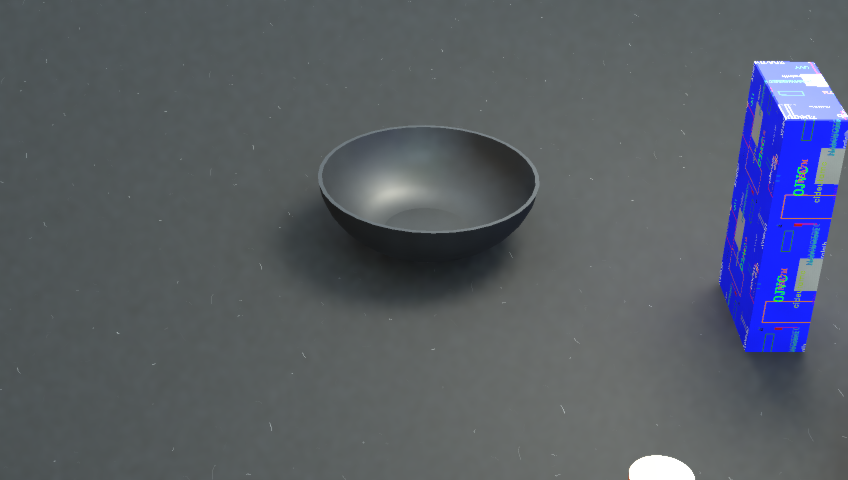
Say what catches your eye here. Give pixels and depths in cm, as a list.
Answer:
- box [782, 204]: 92.2 cm

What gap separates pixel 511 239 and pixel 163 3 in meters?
0.552

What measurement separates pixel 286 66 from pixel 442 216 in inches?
12.17

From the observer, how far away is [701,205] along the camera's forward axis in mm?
1151

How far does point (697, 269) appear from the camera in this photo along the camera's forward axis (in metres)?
1.070

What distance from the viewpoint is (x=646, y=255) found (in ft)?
3.560

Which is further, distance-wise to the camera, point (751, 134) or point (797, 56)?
point (797, 56)

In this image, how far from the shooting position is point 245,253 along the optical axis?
1072 millimetres

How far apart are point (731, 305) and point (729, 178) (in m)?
0.200

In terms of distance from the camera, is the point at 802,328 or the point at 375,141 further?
the point at 375,141

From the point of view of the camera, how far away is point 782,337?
97.7 cm

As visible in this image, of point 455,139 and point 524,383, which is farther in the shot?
point 455,139

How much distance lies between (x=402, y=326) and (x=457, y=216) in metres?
0.149

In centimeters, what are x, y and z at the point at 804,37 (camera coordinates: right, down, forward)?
(37.8, -20.1, 144.3)

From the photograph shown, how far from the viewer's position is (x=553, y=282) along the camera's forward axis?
1.050m

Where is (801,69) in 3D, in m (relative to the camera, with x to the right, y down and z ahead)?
(0.248, -0.112, 0.954)

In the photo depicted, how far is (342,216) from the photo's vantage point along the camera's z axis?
103.3 cm

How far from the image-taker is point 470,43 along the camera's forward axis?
1408 mm
